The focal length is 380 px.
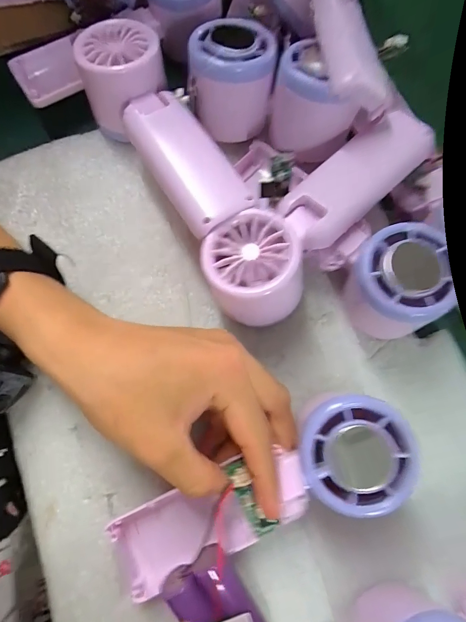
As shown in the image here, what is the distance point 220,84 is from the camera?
23.9cm

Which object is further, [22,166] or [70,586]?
[22,166]

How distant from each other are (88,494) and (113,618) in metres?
0.06

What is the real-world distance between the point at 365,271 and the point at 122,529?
199 mm

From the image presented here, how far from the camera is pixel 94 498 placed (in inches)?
8.74

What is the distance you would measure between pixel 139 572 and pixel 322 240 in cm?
21.3

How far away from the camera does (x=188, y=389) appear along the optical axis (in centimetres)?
17.7

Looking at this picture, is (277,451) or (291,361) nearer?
(277,451)

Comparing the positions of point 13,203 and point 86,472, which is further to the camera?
point 13,203

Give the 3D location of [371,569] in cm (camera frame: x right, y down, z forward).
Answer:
(7.9, 14.7, 21.7)

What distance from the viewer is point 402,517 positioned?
22.3 cm

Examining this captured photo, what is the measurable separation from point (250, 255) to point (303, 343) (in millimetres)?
78

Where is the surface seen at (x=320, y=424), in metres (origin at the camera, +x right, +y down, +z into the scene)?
(0.043, 0.056, 0.188)

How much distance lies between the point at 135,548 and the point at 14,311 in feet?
0.48

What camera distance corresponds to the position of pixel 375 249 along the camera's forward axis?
214mm

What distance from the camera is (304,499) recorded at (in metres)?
0.20

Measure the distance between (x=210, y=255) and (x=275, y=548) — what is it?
0.568ft

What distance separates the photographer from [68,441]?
22.9 centimetres

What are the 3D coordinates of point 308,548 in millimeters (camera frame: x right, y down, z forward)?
(44, 139, 222)

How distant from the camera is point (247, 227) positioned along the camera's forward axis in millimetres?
214

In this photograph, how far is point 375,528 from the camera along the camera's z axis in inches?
8.77
